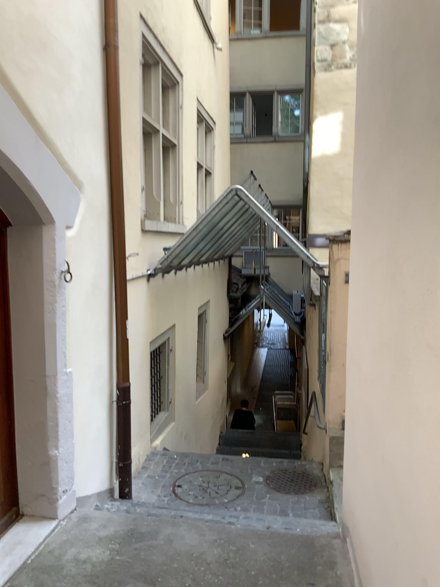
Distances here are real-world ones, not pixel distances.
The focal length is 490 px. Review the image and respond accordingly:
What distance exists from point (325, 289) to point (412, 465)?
3.22 m

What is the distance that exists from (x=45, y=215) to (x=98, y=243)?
78cm

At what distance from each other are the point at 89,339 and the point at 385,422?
7.22ft

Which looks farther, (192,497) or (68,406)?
(192,497)

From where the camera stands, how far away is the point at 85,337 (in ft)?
11.0

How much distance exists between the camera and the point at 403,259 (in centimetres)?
160

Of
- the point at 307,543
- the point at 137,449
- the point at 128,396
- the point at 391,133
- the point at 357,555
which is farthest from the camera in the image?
the point at 137,449

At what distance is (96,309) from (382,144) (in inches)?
89.6

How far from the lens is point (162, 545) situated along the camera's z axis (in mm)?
2725

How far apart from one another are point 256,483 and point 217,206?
107 inches

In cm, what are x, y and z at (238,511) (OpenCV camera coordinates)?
(13, 159, 353)

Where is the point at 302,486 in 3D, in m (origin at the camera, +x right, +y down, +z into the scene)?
(0.76, 1.82, 4.57)

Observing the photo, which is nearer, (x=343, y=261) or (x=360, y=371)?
(x=360, y=371)

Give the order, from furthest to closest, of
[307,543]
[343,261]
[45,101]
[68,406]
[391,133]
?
[343,261] > [68,406] > [307,543] > [45,101] > [391,133]

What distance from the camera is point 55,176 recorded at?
2.76 metres

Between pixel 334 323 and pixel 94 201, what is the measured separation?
94.2 inches

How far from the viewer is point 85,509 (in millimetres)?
3242

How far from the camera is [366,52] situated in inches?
94.8

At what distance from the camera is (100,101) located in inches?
138

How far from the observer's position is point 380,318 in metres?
2.01

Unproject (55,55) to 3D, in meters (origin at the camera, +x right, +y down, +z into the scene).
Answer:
(-0.94, -1.34, 2.77)

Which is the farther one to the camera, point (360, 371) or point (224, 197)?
point (224, 197)

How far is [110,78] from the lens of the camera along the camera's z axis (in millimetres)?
3562
